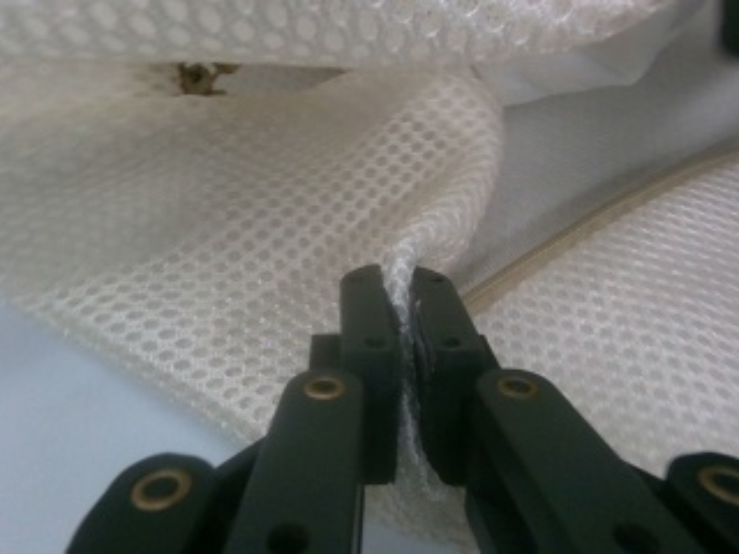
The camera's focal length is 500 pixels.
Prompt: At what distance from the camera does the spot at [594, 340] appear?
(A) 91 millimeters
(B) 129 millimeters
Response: (B)

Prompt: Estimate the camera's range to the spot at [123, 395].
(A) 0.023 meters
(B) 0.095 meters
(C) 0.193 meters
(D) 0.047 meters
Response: (B)

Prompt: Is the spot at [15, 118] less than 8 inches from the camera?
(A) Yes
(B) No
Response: (A)

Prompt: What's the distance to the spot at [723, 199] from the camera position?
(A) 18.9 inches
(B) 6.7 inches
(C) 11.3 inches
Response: (B)

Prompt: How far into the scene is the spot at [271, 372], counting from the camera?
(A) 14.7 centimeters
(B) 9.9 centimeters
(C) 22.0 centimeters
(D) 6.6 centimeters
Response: (B)

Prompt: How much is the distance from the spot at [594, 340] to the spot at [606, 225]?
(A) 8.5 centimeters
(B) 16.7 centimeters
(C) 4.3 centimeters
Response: (C)

